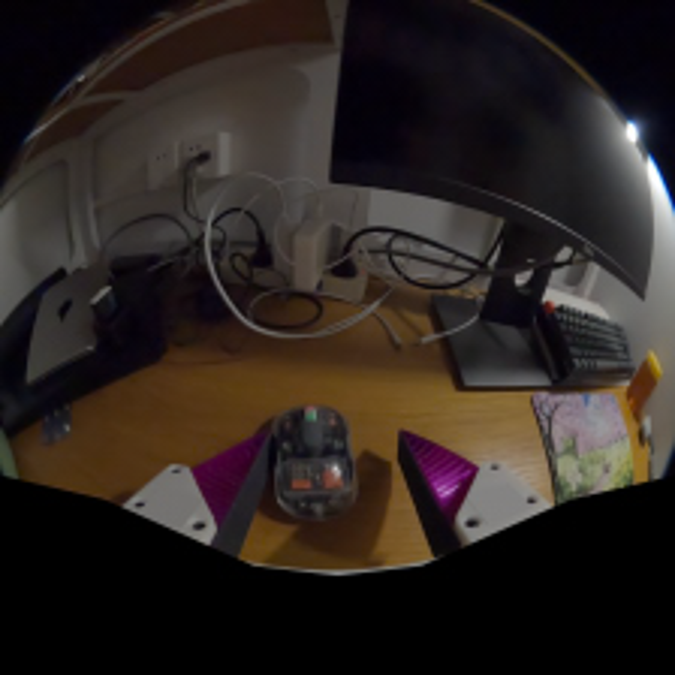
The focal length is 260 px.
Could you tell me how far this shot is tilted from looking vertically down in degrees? 51
